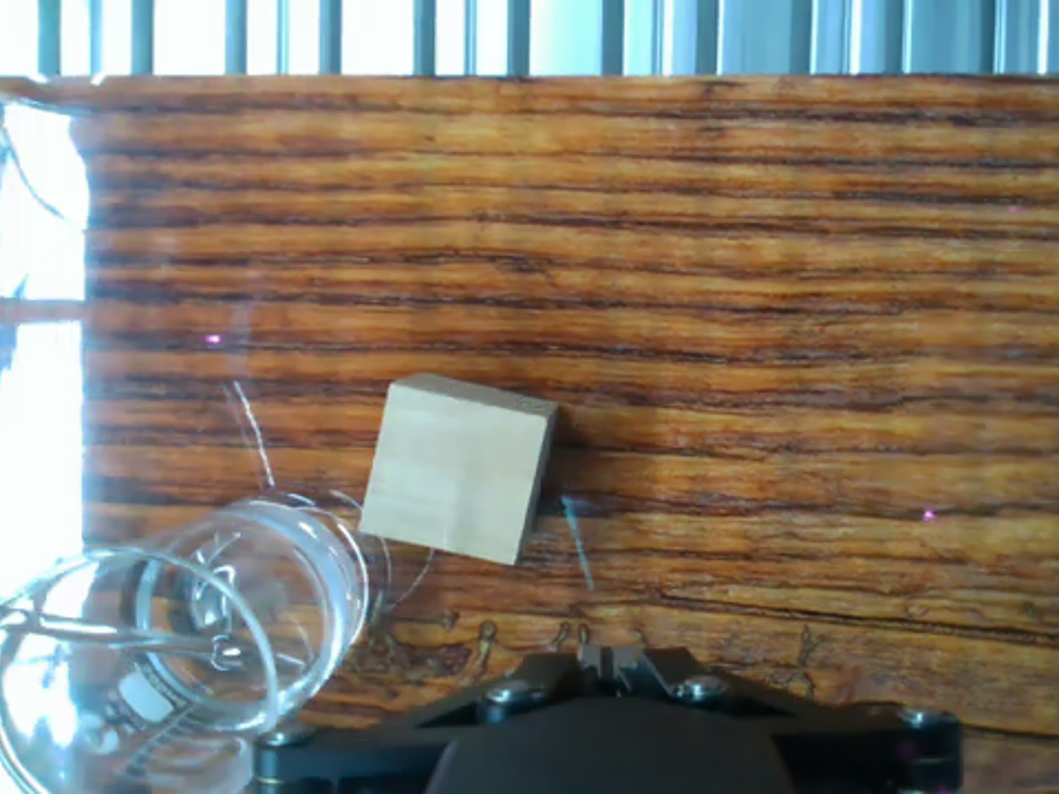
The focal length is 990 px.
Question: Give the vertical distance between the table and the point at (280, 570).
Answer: About 1.8 centimeters.

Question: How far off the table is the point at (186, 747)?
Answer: About 4.9 centimeters.

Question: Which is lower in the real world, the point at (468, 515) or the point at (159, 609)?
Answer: The point at (159, 609).

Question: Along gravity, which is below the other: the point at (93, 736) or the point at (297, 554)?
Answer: The point at (297, 554).

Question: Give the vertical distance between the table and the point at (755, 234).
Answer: About 0.0 centimeters.

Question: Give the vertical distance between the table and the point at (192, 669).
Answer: About 2.3 centimeters.

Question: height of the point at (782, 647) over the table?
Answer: About 0.0 centimeters.

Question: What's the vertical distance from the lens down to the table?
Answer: About 41.9 centimeters.

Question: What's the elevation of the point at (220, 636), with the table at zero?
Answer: About 1.6 centimeters.

